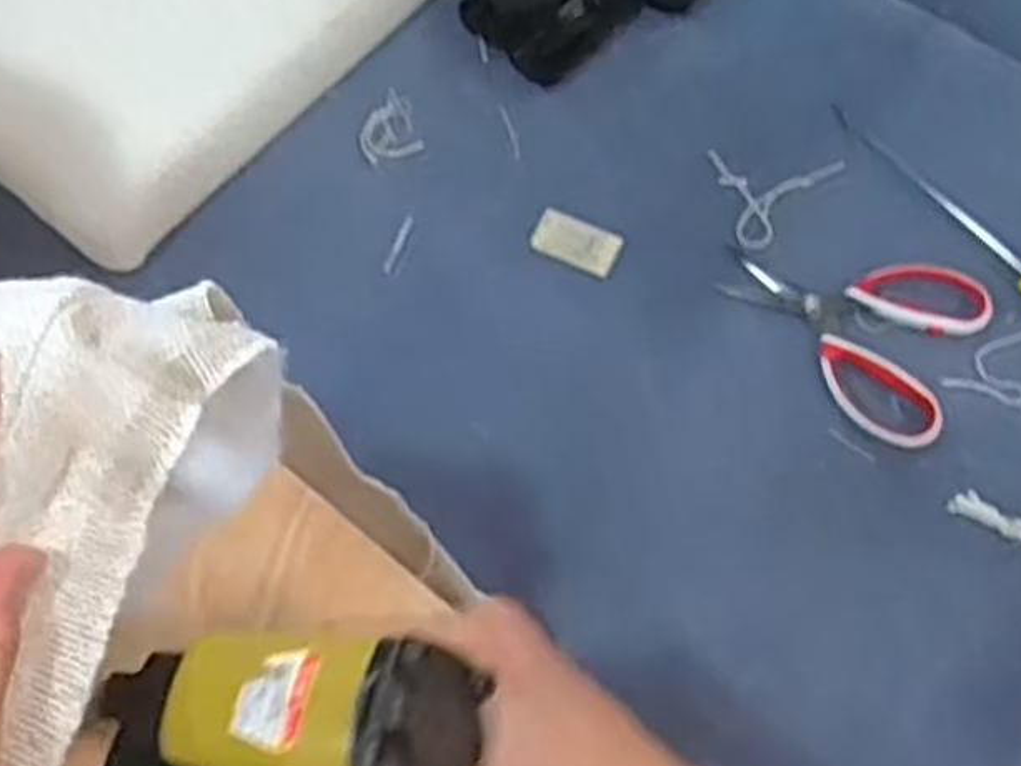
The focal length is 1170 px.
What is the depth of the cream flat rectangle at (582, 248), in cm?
85.6
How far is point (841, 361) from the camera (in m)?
0.799
